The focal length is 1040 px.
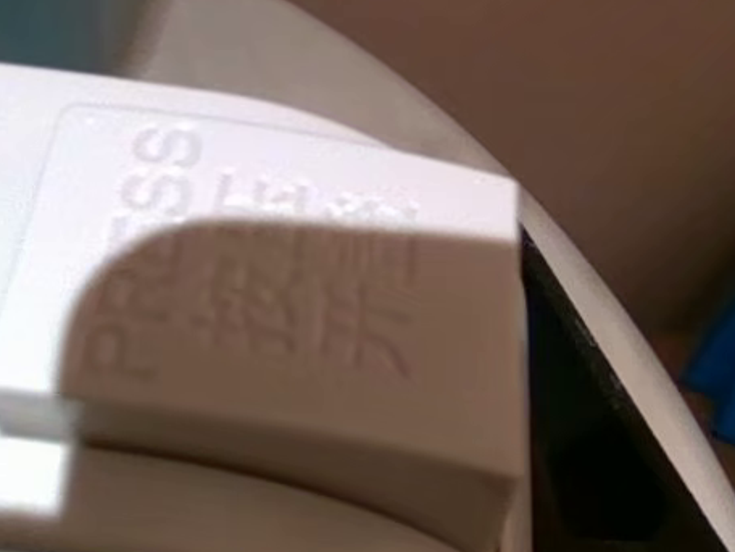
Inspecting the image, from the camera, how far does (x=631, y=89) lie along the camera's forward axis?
1.744 feet

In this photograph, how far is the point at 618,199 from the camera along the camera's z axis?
2.004 feet

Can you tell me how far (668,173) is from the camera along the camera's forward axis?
59.1 cm

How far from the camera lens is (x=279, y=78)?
0.32 meters

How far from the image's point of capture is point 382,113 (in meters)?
0.31

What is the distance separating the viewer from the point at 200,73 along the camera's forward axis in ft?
1.03

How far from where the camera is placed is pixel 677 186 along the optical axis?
0.60m
